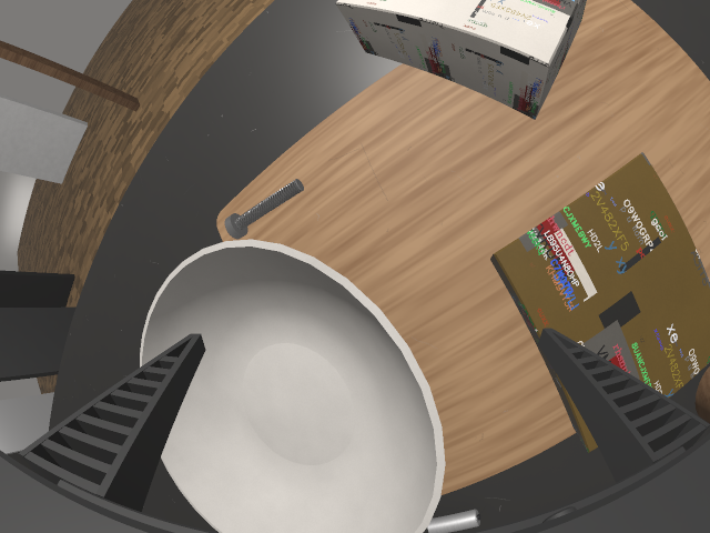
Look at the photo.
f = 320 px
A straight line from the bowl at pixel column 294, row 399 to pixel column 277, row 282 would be 69 millimetres long.
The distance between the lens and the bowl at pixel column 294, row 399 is 167 millimetres.
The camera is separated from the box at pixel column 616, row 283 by 92 millimetres.
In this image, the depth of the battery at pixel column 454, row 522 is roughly 125 millimetres.
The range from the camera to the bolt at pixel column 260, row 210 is 175 millimetres.
